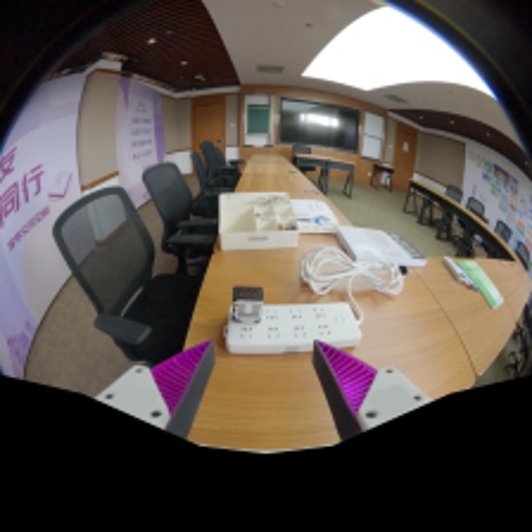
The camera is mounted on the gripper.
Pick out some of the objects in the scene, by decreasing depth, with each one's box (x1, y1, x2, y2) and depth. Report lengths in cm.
- wooden door: [392, 121, 418, 190]; 451.5 cm
- large black display screen: [280, 100, 359, 152]; 443.9 cm
- wooden door: [192, 95, 226, 157]; 424.4 cm
- black mesh office chair: [292, 142, 318, 173]; 420.8 cm
- black mesh office chair: [214, 145, 245, 176]; 268.1 cm
- purple and white banner: [116, 78, 166, 207]; 263.6 cm
- black mesh office chair: [200, 140, 240, 188]; 230.1 cm
- black mesh office chair: [190, 152, 235, 218]; 161.8 cm
- black mesh office chair: [142, 162, 218, 273]; 89.5 cm
- white storage box: [218, 192, 299, 252]; 61.5 cm
- black mesh office chair: [52, 188, 202, 366]; 61.1 cm
- coiled white cable: [299, 247, 404, 325]; 49.5 cm
- white power strip: [226, 302, 361, 354]; 32.0 cm

